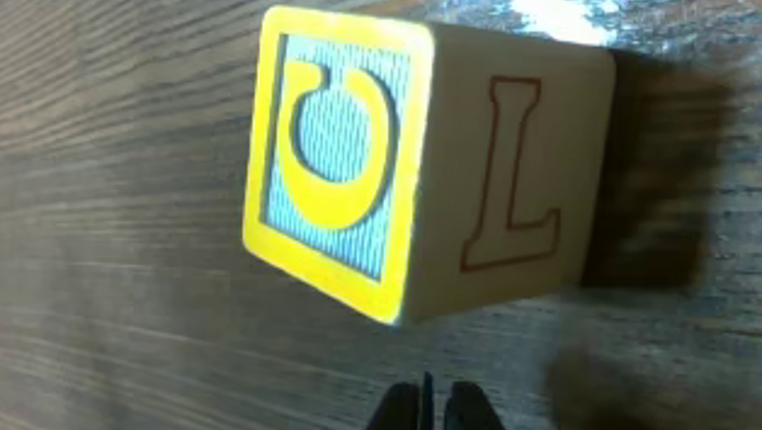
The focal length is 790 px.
Prompt: Before I do anything, I need to know how wide the yellow-faced cube seen at (430, 122) is. [centimetres] Use a full sentence.
Response: The true width of the yellow-faced cube seen at (430, 122) is 2.8 cm.

Prompt: What does the yellow-faced cube seen at (430, 122) measure lengthwise, in centimetres? Use a full sentence.
Response: Physically, the yellow-faced cube seen at (430, 122) is about 4.0 cm in length.

Prompt: Depth of the yellow-faced cube seen at (430, 122) from the viewer, in centimetres? Use a full sentence.
Response: From the look of it, the yellow-faced cube seen at (430, 122) is 7.1 cm from the camera.

